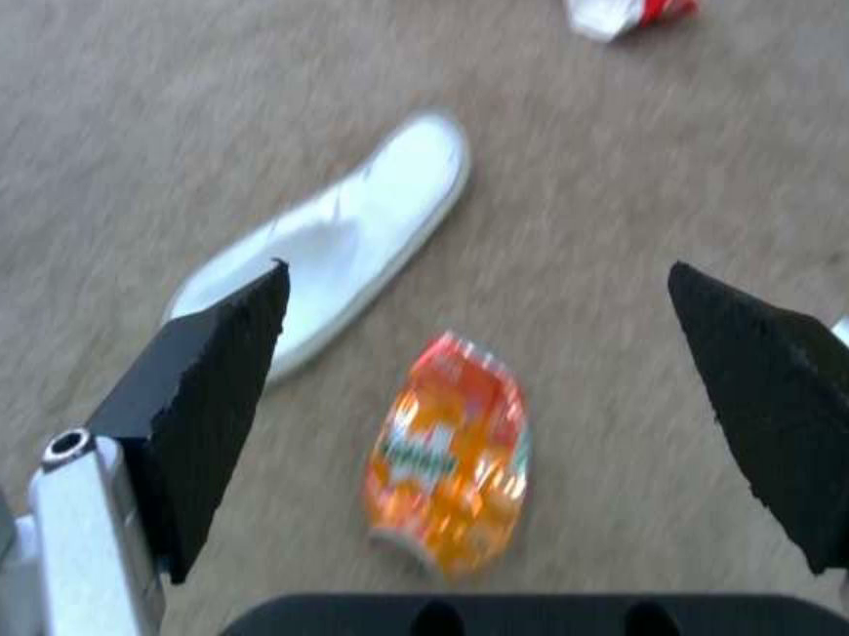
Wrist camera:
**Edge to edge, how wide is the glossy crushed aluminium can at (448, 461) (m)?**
0.088 m

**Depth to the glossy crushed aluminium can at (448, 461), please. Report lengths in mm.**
271 mm

